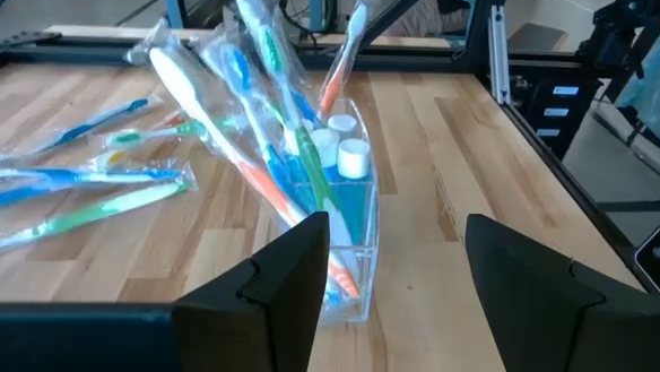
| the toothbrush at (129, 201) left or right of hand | Left |
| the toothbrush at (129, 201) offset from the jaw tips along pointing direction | 7.9 in |
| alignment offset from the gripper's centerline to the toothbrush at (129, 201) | Left: 8.7 in / down: 3.2 in |
